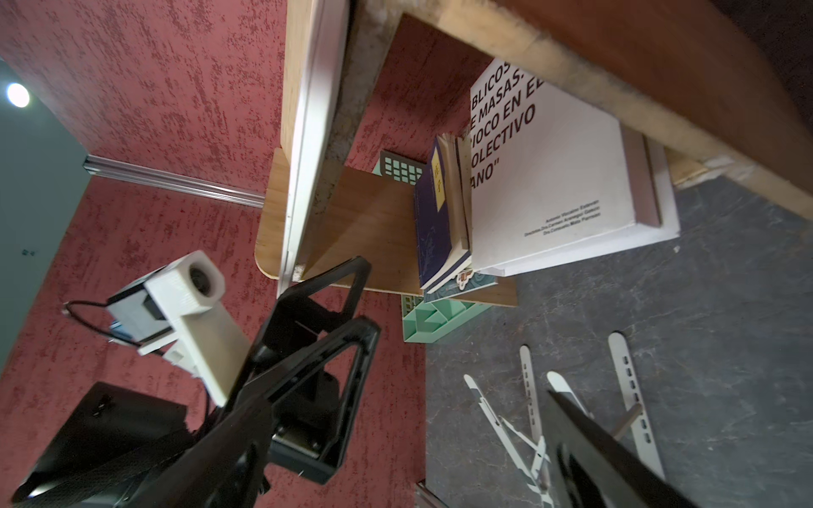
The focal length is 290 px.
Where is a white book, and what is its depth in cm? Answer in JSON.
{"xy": [563, 187], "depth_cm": 20.9}
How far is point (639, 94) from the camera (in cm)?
12.6
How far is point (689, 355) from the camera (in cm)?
32.5
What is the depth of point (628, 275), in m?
0.396
